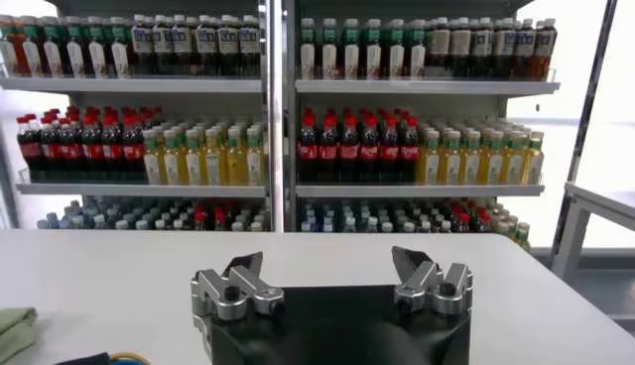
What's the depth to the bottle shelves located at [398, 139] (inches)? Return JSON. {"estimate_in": 45.1}
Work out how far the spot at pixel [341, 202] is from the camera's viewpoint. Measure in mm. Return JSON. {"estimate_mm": 1389}
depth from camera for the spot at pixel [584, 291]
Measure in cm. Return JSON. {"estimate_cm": 175.7}
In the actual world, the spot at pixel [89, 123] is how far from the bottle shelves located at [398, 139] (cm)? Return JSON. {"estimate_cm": 107.9}
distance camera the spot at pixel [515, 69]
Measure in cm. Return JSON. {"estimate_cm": 111.5}
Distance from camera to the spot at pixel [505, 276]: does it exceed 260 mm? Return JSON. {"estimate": true}
